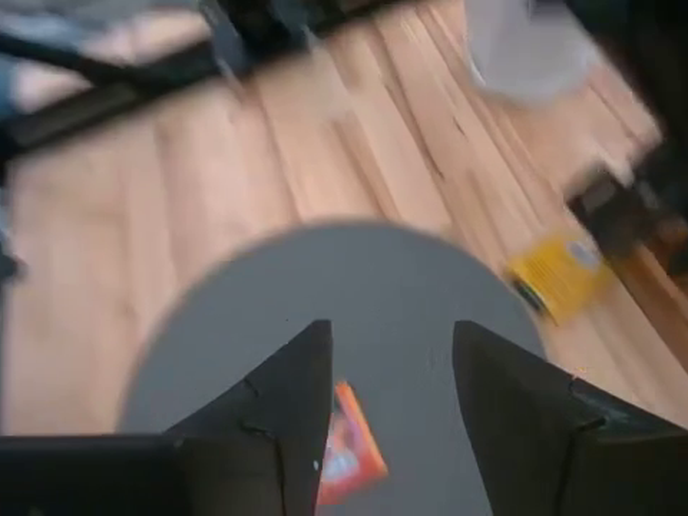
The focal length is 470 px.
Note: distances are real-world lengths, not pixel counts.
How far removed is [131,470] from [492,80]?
0.498 m

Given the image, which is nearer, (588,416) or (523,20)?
(588,416)

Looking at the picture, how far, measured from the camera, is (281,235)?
0.462 m

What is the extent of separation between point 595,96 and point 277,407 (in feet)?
1.649

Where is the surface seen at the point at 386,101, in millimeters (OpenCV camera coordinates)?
(47, -172, 509)

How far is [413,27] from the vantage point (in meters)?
0.550

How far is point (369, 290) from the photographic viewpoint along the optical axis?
416 millimetres

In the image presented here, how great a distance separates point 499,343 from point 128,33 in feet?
2.440

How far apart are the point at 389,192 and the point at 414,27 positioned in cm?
23.1

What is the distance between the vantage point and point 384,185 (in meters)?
0.463

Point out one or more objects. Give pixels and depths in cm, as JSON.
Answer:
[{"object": "yellow sachet", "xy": [558, 273], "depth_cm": 37.9}, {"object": "mat", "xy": [257, 310], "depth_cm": 43.2}, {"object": "red-orange sachet", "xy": [356, 445], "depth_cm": 35.9}]

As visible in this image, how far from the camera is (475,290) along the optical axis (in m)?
0.395

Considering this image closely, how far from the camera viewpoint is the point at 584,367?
0.352 m

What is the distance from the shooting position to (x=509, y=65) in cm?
43.7

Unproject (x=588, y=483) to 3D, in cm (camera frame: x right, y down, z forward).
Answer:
(3.0, 2.8, 5.6)

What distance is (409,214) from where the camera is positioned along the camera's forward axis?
0.443m

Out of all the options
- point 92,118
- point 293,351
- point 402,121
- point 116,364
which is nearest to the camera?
point 293,351

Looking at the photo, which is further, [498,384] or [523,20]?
[523,20]
